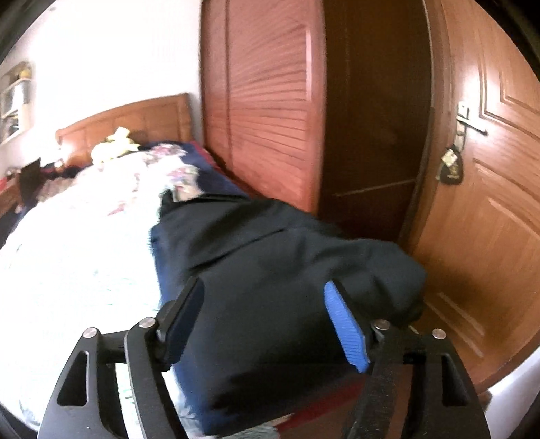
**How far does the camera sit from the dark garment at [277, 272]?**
185 millimeters

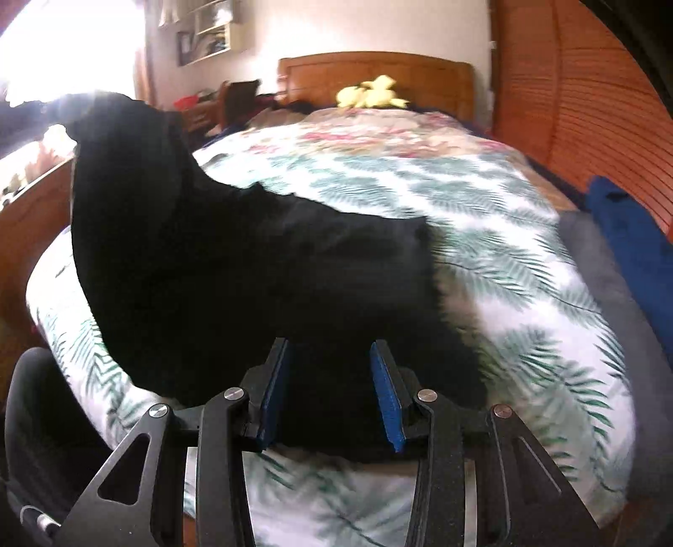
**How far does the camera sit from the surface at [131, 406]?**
154 millimeters

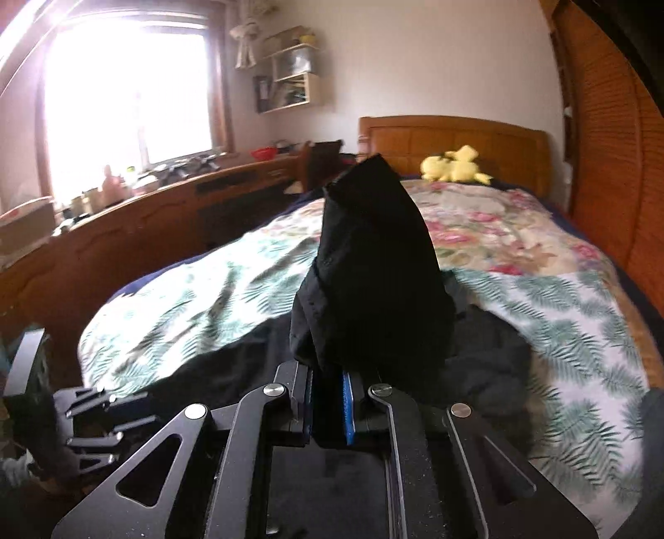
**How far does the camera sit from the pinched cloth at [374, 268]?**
109 millimeters

